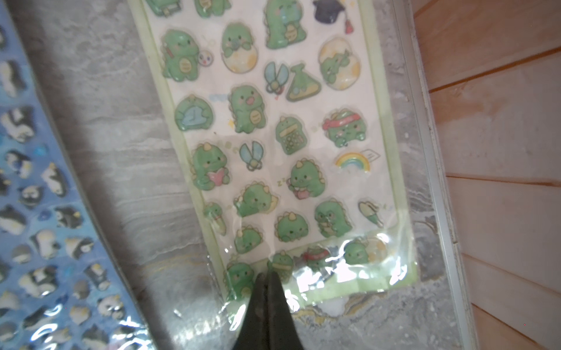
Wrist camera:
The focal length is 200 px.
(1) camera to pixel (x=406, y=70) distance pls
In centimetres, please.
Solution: Close to 9.9 cm.
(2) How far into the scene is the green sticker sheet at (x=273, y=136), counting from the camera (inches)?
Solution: About 3.6 in from the camera.
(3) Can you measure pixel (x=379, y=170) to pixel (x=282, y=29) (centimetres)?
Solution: About 7.9 cm apart.
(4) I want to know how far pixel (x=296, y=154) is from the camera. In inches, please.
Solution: Its depth is about 3.7 in.
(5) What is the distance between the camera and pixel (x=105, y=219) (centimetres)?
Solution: 8.6 cm or so.
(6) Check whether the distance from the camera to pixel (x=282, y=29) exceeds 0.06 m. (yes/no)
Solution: yes
